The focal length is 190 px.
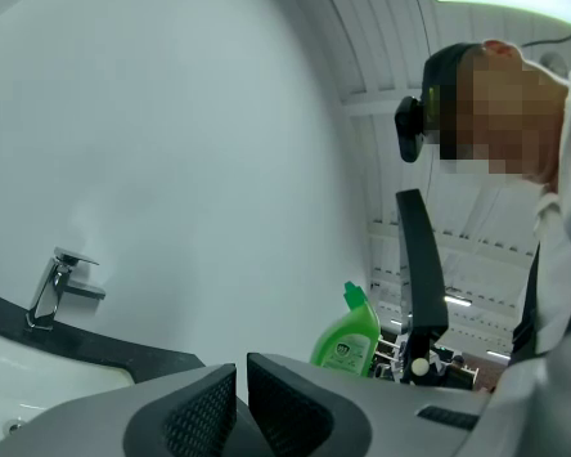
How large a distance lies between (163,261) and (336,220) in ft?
4.334

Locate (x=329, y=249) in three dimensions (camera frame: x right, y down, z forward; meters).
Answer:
(0.343, 0.153, 1.512)

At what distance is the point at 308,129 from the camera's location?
1.039 meters

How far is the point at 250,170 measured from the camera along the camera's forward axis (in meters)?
0.708

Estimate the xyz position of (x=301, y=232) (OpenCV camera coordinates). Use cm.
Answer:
(8.9, 2.0, 109.3)

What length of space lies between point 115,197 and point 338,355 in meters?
0.536

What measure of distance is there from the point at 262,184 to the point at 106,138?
1.819ft

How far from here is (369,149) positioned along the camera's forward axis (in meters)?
1.898

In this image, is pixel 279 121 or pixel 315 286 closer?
pixel 279 121

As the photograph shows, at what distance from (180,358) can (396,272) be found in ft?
13.452

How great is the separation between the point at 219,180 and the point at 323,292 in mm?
1306

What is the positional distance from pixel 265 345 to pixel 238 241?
649mm

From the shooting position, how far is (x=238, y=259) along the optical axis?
70.2cm

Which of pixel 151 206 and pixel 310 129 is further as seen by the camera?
pixel 310 129

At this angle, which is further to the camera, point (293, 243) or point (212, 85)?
point (293, 243)

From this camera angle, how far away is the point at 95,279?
30.2cm

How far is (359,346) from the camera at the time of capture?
238 mm

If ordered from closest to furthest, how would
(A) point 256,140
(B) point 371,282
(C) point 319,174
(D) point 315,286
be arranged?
1. (A) point 256,140
2. (C) point 319,174
3. (D) point 315,286
4. (B) point 371,282

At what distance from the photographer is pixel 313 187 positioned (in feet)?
3.768

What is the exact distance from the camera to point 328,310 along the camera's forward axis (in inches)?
71.80

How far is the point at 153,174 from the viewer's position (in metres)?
0.415

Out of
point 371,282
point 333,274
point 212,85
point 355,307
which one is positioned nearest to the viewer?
point 355,307

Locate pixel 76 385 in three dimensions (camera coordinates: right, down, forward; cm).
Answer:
(-33.2, 24.9, 13.4)
